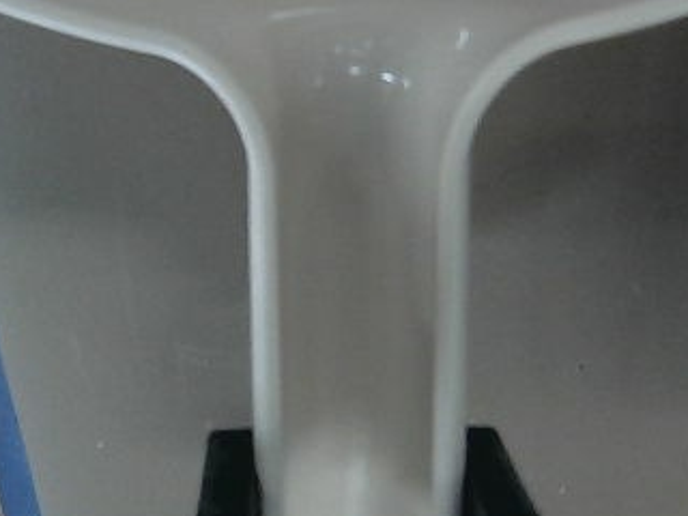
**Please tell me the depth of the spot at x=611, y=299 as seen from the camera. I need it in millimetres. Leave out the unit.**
218

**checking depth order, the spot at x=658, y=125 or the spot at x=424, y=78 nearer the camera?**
spot at x=424, y=78

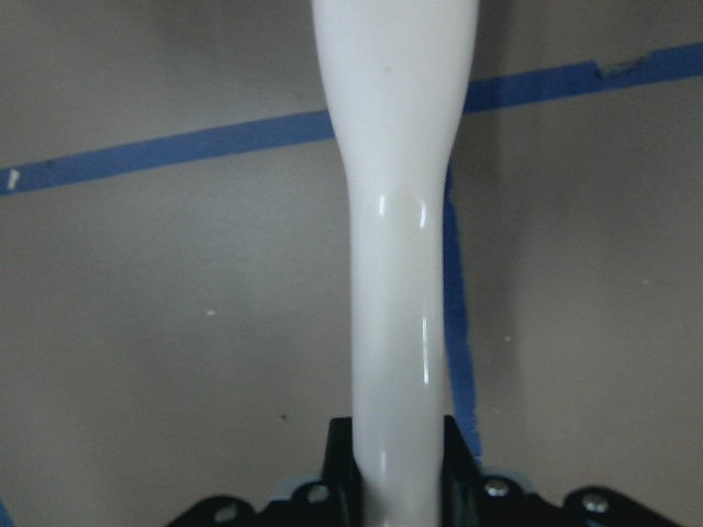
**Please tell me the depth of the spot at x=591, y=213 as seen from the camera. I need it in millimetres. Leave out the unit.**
180

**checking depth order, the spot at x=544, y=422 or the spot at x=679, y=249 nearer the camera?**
spot at x=679, y=249

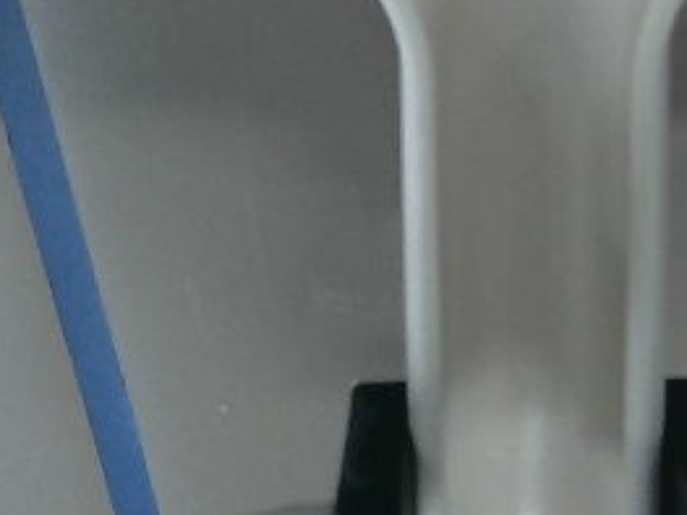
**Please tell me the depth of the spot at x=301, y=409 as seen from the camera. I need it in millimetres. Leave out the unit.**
244

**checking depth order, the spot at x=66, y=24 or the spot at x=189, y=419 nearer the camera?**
spot at x=66, y=24

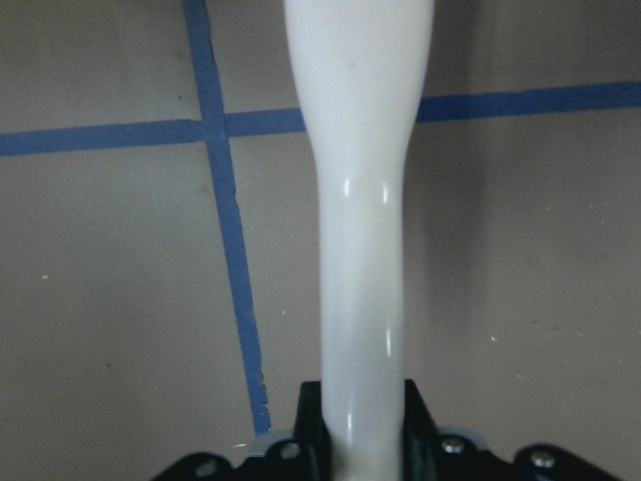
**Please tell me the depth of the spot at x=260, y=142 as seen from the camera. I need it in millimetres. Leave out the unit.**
199

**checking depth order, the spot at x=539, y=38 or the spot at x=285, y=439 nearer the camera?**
spot at x=285, y=439

